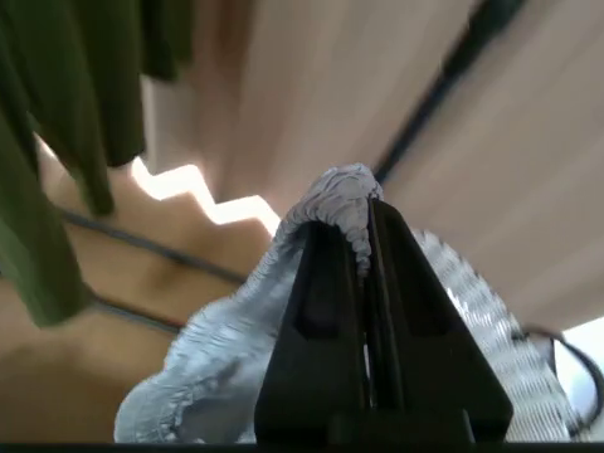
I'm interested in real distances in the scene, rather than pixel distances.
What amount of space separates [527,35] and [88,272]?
85.5 centimetres

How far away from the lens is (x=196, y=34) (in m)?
0.627

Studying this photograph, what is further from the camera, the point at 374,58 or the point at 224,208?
the point at 224,208

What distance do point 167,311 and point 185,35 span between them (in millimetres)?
511

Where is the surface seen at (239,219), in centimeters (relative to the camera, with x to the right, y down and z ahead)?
(-14.3, -1.6, 95.7)

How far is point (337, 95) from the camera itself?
0.658 meters

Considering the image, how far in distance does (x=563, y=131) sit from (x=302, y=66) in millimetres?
434

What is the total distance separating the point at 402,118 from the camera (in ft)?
2.182

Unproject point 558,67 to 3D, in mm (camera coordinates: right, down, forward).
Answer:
(363, -226, 547)

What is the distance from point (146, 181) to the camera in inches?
36.74

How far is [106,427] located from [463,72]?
0.847 m

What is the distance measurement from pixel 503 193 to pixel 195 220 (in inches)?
25.81

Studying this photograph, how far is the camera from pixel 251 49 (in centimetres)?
62.4

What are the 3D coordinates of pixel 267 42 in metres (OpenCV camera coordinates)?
(-0.051, -0.275, 0.608)

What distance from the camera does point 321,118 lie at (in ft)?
2.305

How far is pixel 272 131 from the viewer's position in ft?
2.463

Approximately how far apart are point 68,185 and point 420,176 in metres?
0.742

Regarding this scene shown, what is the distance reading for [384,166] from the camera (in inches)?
29.47

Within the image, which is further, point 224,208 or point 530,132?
point 224,208

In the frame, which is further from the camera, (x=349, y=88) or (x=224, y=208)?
(x=224, y=208)

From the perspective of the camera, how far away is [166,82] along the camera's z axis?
682 millimetres
